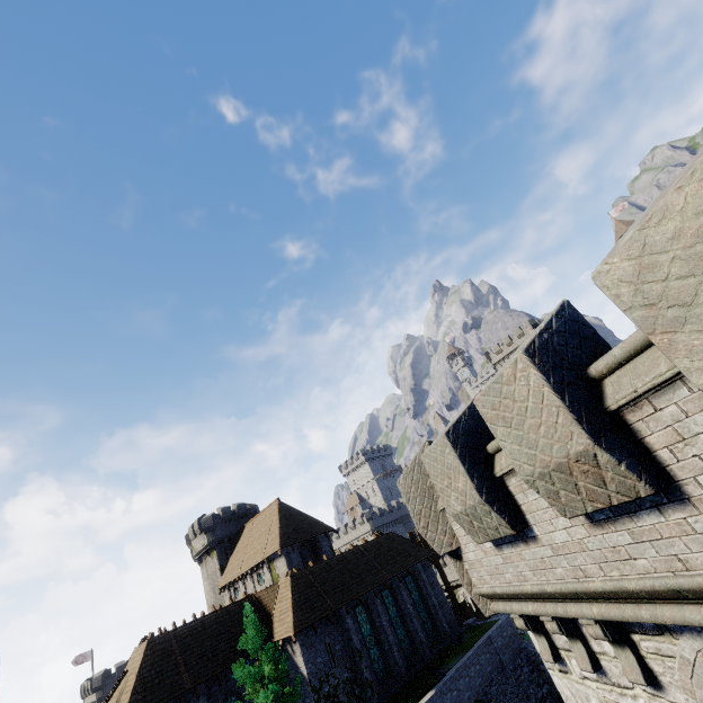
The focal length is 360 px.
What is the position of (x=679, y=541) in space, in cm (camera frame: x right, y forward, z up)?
(325, 354, -188)

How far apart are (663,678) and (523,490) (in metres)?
2.66

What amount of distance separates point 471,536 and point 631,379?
4.38 metres

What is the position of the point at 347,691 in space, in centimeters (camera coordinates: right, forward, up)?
(-23, 2331, -2187)

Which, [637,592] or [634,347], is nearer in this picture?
[634,347]

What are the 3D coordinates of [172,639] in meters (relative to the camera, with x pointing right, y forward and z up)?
(-11.34, 23.14, -18.35)

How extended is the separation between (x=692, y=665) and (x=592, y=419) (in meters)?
3.27

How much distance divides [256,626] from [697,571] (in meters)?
21.3

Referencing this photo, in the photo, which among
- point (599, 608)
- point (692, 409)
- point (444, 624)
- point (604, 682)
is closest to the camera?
point (692, 409)

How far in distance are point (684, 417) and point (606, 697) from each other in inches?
215

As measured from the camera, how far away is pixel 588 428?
367 cm

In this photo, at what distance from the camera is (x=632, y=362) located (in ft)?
11.8

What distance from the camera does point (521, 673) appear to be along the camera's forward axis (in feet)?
85.3

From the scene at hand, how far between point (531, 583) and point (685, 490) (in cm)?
349

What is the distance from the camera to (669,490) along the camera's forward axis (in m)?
3.51

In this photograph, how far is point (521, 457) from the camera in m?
4.58

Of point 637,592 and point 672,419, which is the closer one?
point 672,419

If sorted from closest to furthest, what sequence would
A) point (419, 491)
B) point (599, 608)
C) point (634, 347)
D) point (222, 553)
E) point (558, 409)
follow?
point (634, 347), point (558, 409), point (599, 608), point (419, 491), point (222, 553)

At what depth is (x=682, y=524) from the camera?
3.49 metres

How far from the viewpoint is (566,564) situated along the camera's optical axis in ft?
16.5

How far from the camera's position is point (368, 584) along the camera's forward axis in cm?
2842

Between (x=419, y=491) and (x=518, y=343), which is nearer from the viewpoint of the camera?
(x=419, y=491)

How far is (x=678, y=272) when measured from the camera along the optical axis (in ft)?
8.46
